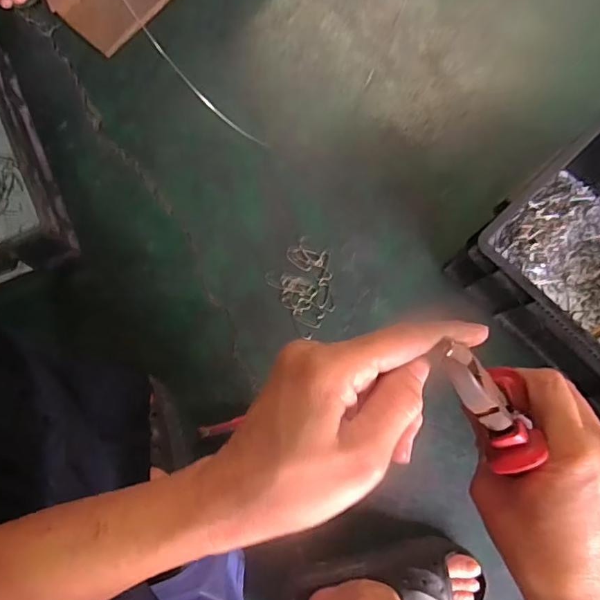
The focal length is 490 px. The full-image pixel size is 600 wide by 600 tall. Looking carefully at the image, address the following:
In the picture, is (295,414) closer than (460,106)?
Yes

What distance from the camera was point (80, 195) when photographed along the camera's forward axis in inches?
26.45

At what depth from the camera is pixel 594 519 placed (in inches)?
9.46

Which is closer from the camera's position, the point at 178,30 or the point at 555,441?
the point at 555,441

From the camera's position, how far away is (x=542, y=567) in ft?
0.79

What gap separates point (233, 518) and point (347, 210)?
1.885 feet

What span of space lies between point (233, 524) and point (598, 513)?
16.8cm

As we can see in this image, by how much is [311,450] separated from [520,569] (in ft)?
0.45

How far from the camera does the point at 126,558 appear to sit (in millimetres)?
192

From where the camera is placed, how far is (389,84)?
0.78 m

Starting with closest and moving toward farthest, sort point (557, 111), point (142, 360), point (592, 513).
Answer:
1. point (592, 513)
2. point (142, 360)
3. point (557, 111)

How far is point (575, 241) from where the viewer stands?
0.74 metres

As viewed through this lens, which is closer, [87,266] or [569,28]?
[87,266]

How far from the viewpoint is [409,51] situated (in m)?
0.79

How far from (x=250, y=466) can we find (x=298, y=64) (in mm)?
715

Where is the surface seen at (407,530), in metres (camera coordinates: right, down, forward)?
(0.135, 0.301, 0.644)

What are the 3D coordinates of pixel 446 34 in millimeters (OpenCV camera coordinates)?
(199, -378, 804)

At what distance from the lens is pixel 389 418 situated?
20.0 centimetres

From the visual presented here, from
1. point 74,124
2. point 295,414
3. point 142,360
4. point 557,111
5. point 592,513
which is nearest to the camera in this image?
point 295,414

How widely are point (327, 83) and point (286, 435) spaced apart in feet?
2.25

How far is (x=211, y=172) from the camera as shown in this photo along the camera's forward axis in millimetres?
712

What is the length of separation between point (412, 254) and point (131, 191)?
0.41 m

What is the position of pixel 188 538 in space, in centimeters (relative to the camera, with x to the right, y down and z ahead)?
(-4.7, 10.0, 19.2)
